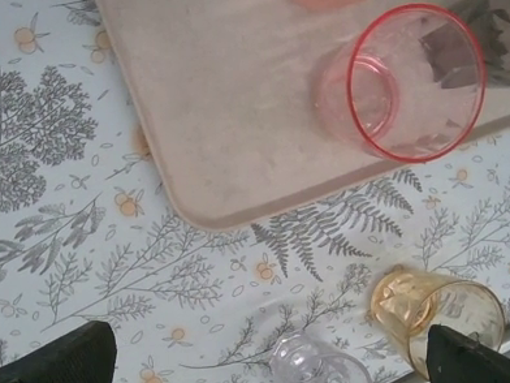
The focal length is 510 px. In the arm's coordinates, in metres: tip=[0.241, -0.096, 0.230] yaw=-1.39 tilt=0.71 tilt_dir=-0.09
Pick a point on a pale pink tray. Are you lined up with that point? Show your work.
Pale pink tray: pixel (219, 54)
Where the gripper would land if lowered vertically: (200, 239)
Gap right in the picture ≈ 0.014 m
Gap up in the picture ≈ 0.123 m
Picture right, in the arm's axes = (cos(yaw), sin(yaw)) = (cos(-1.39), sin(-1.39)) = (0.180, -0.984)
Picture up, in the arm's axes = (-sin(yaw), cos(yaw)) = (0.984, 0.180)
Move = gap right * picture right + gap up * picture up = 0.014 * (0.180, -0.984) + 0.123 * (0.984, 0.180) = (0.124, 0.008) m
Goal = tip + move = (0.241, -0.096) + (0.124, 0.008) = (0.365, -0.088) m
Length of the move = sqrt(0.124^2 + 0.008^2) = 0.124 m
Lined up (within 0.02 m)? 0.124 >= 0.02, so no
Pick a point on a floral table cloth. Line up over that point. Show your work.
Floral table cloth: pixel (16, 222)
Where the gripper would land if lowered vertically: (200, 239)
Gap right in the picture ≈ -0.121 m
Gap up in the picture ≈ 0.015 m
Picture right, in the arm's axes = (cos(yaw), sin(yaw)) = (cos(-1.39), sin(-1.39)) = (0.180, -0.984)
Picture up, in the arm's axes = (-sin(yaw), cos(yaw)) = (0.984, 0.180)
Move = gap right * picture right + gap up * picture up = -0.121 * (0.180, -0.984) + 0.015 * (0.984, 0.180) = (-0.007, 0.122) m
Goal = tip + move = (0.241, -0.096) + (-0.007, 0.122) = (0.234, 0.026) m
Length of the move = sqrt((-0.007)^2 + 0.122^2) = 0.122 m
Lined up before the move (within 0.02 m)? 0.122 >= 0.02, so no
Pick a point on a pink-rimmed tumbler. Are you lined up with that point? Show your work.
Pink-rimmed tumbler: pixel (401, 91)
Where the gripper would land if lowered vertically: (200, 239)
Gap right in the picture ≈ 0.145 m
Gap up in the picture ≈ 0.104 m
Picture right, in the arm's axes = (cos(yaw), sin(yaw)) = (cos(-1.39), sin(-1.39)) = (0.180, -0.984)
Picture up, in the arm's axes = (-sin(yaw), cos(yaw)) = (0.984, 0.180)
Move = gap right * picture right + gap up * picture up = 0.145 * (0.180, -0.984) + 0.104 * (0.984, 0.180) = (0.128, -0.124) m
Goal = tip + move = (0.241, -0.096) + (0.128, -0.124) = (0.369, -0.220) m
Length of the move = sqrt(0.128^2 + (-0.124)^2) = 0.178 m
Lined up (within 0.02 m)? 0.178 >= 0.02, so no
